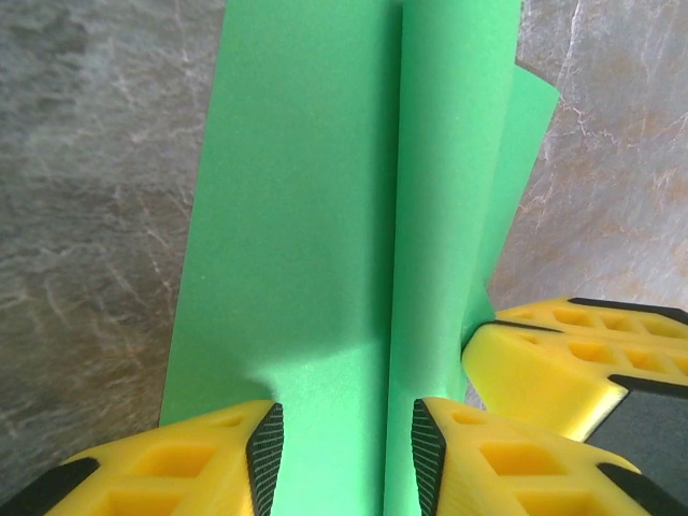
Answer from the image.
Query: closer to camera: the spot at pixel x=454, y=127 or the spot at pixel x=633, y=27?
Result: the spot at pixel x=454, y=127
Query: Ranking the spot at pixel x=348, y=26 and the spot at pixel x=627, y=390 by distance from the camera, which comes out farther?
Result: the spot at pixel x=627, y=390
Query: How far into the scene is the spot at pixel x=444, y=488, counting from the camera in meters?
Result: around 0.072 m
Query: From the viewpoint of this shot, is the spot at pixel x=182, y=240 under 0.09 m away? Reply YES or NO.
Result: YES
Query: Give me the depth of the spot at pixel x=43, y=446. Use meters.
Result: around 0.063 m
